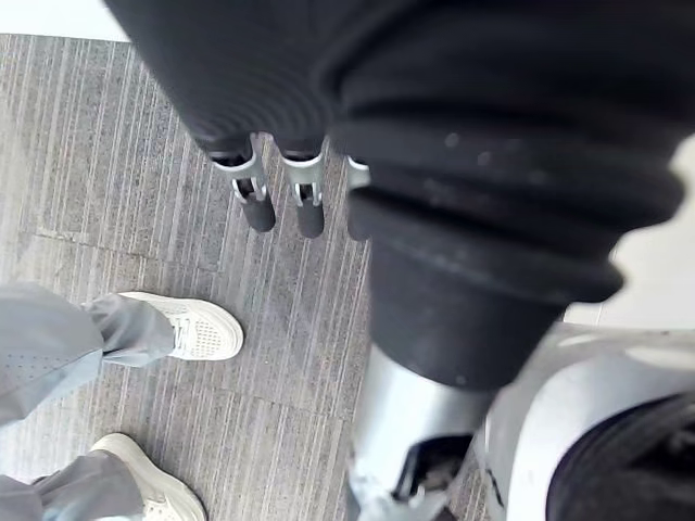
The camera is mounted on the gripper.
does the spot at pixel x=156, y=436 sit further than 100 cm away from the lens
no
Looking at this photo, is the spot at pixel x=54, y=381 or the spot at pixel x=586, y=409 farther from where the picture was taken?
the spot at pixel x=54, y=381
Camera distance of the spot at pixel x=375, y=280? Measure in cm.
approximately 6.7 cm
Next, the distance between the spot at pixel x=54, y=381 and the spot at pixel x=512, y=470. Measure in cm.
approximately 44.6 cm
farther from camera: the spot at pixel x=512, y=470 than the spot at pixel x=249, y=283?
no
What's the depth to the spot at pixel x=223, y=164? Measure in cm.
approximately 12.1 cm
